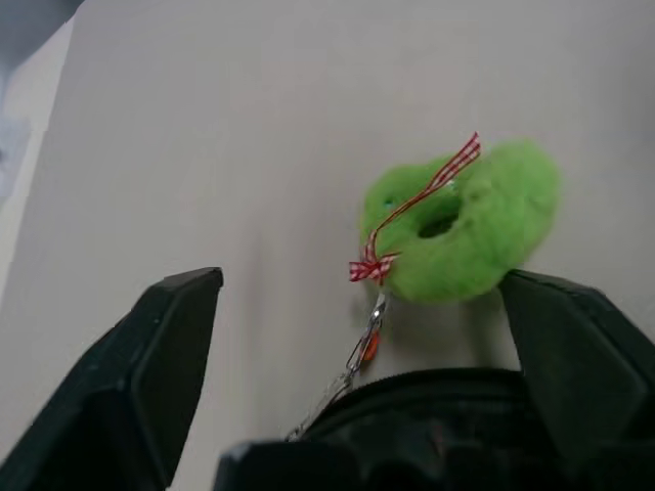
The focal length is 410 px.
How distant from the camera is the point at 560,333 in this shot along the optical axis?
0.246 ft

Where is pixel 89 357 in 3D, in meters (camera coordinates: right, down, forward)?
(-0.037, 0.017, 0.062)

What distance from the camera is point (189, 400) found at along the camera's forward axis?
0.08m

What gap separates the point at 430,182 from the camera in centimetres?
12.8

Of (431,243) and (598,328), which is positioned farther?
(431,243)

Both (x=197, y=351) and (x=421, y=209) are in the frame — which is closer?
(x=197, y=351)

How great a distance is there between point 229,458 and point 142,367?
0.02 m

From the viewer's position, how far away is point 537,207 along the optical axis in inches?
3.98

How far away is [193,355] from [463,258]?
6.9 cm

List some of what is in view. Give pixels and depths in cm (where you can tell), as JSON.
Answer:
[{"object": "fuzzy green ball", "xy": [466, 226], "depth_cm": 10.5}, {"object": "short chain", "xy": [358, 358]}]

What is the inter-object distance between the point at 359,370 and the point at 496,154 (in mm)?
85

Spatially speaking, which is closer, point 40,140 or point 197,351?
point 197,351

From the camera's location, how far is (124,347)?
63mm

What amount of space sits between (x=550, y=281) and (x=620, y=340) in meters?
0.02

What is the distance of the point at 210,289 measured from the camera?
9.4 centimetres

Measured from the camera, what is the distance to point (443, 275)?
4.20 inches

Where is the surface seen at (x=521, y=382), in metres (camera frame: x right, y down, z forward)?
(0.049, 0.033, 0.101)

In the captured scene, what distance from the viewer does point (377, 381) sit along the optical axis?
0.13m
